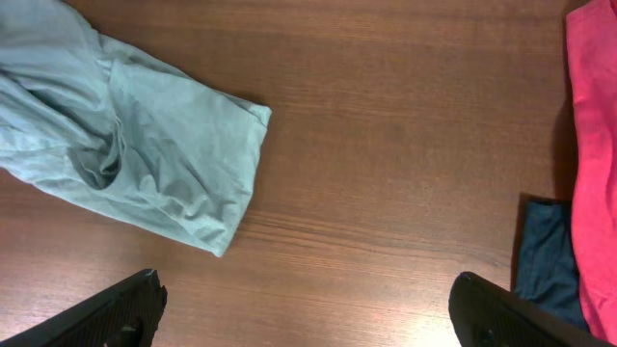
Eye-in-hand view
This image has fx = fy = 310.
How far away does the spot at (22, 130) sit from the point where this was shot in cm?
38.1

How far away does the spot at (69, 265) sit from the point where this was shot in cm?
41.7

How far away does the spot at (176, 256) sit from the point where this was shot in cm?
40.9

How far away does the spot at (112, 215) sit from the point where this was shot in cm?
39.8

How far away does the spot at (475, 57) sit from the point where this was shot in cm?
39.7

How far away does the spot at (409, 139) sit from the point where this was shot in cm?
39.8

